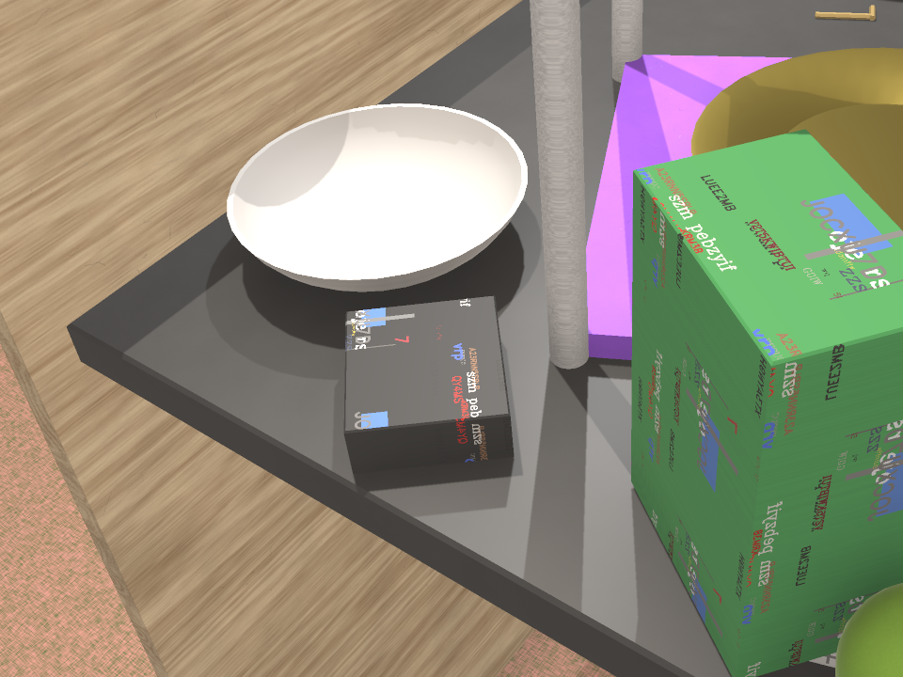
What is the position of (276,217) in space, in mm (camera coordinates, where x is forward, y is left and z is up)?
(644, 94, 65)

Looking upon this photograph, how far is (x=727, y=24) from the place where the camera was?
0.779 metres

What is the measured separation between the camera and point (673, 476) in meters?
0.436

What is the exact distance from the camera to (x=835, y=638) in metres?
0.424

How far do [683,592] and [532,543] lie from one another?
63 mm

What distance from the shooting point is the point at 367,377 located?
1.721 ft

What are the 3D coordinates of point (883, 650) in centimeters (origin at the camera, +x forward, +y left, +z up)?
(37.4, -13.5, -9.7)

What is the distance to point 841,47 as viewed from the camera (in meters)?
0.745

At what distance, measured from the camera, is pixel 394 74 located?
826 millimetres

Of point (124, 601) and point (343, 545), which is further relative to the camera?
point (343, 545)

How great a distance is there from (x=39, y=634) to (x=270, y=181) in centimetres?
101.3

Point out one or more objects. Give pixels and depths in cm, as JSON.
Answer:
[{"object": "bowl", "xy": [377, 196], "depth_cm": 66.7}, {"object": "hex key", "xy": [848, 15], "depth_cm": 76.8}]

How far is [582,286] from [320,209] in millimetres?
194

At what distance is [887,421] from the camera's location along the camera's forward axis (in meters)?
0.351

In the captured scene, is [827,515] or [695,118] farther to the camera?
[695,118]

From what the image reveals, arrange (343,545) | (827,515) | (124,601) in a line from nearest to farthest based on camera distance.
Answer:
(827,515) → (124,601) → (343,545)

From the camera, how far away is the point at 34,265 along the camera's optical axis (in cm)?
64.2

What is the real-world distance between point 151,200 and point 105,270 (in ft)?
0.158
